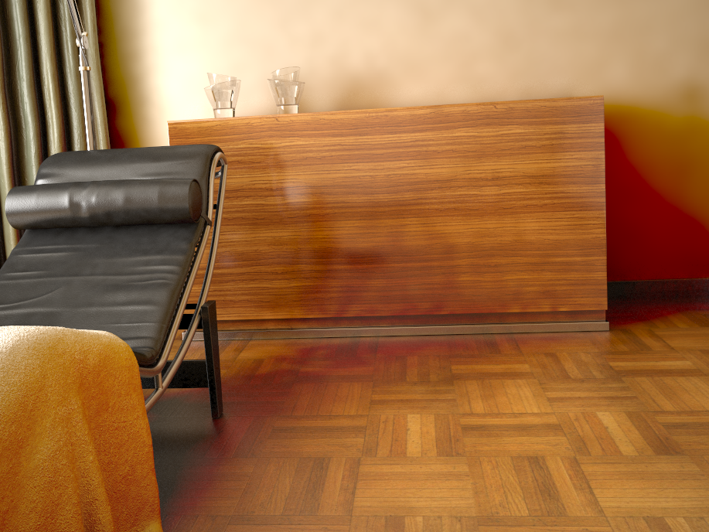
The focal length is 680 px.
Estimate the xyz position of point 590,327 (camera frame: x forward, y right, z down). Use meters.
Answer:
(2.68, 0.91, 0.23)

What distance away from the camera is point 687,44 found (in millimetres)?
2847

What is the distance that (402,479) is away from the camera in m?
1.64

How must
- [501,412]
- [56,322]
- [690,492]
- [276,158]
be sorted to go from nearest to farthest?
1. [690,492]
2. [56,322]
3. [501,412]
4. [276,158]

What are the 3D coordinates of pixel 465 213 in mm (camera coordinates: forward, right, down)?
(2622, 424, -204)

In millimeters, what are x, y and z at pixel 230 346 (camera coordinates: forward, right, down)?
(2729, -492, 314)

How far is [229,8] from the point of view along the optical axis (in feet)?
9.74

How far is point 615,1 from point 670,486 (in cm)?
210

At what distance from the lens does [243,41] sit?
299 cm

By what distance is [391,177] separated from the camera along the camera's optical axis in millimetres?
2619

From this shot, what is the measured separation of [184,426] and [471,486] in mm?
850

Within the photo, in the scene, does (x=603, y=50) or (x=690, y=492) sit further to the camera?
(x=603, y=50)

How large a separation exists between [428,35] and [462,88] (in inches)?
10.8

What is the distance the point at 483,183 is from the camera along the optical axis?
2595mm

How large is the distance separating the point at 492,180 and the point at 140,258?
1.35 meters

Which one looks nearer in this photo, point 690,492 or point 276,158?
point 690,492

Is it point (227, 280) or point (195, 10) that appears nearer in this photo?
point (227, 280)

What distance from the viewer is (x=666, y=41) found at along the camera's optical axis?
285 centimetres

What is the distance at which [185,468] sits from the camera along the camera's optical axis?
5.72 feet

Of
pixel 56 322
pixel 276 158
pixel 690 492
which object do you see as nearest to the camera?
pixel 690 492

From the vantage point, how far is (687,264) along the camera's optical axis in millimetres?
3027

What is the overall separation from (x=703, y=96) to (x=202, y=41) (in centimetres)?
220

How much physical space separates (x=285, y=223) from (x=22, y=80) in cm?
121
